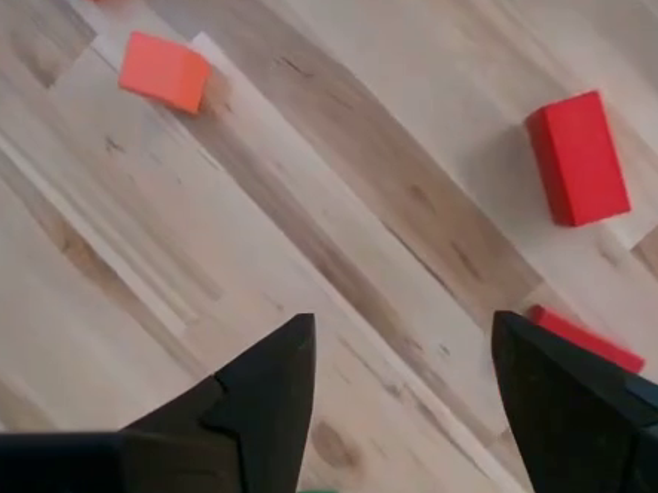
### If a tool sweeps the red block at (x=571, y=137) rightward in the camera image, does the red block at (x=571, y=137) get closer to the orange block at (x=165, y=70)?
No

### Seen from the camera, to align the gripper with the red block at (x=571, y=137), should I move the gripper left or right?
Right

